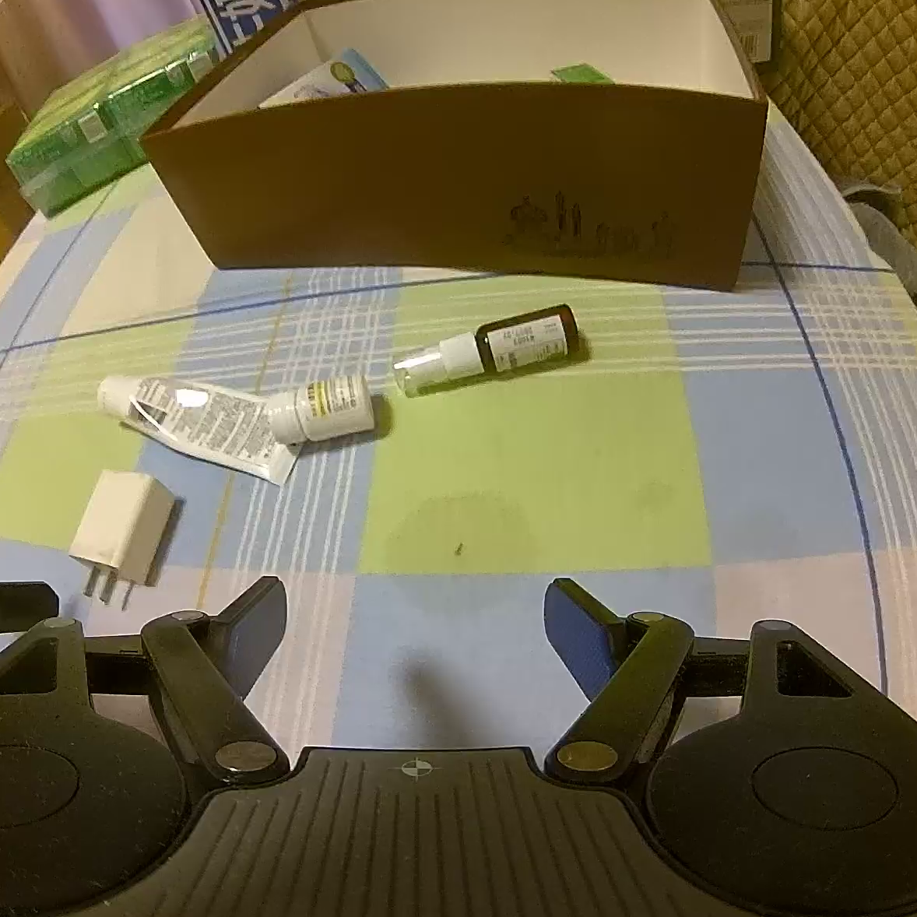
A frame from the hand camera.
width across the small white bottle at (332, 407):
1 inch.
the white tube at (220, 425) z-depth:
12 inches.
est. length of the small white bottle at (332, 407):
2 inches.
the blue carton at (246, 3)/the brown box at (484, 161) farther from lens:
The blue carton.
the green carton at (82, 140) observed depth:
19 inches.
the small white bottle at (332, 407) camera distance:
10 inches.
